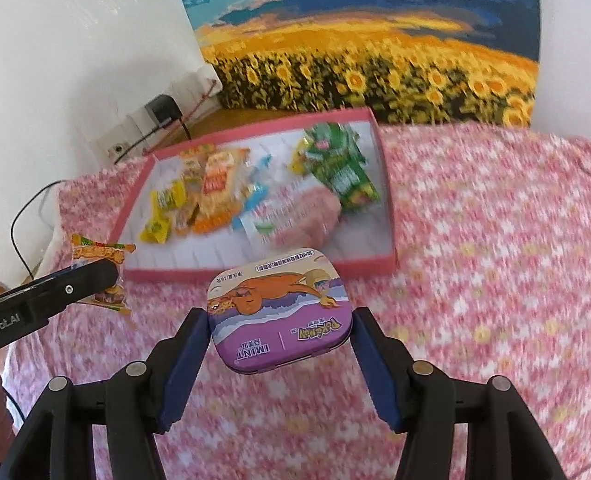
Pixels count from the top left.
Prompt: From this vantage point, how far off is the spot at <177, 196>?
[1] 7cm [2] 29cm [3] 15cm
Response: 2

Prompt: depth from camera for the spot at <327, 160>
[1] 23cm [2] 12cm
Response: 1

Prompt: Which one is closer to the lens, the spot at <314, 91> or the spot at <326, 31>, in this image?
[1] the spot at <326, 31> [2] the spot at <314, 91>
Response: 1

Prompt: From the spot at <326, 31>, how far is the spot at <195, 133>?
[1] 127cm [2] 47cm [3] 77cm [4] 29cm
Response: 4

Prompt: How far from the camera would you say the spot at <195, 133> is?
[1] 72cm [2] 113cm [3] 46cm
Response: 3

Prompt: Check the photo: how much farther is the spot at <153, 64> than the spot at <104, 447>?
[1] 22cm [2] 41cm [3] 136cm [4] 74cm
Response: 1

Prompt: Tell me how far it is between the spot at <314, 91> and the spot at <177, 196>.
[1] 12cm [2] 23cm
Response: 2

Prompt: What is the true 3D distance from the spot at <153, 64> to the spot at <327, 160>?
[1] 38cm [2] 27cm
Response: 1

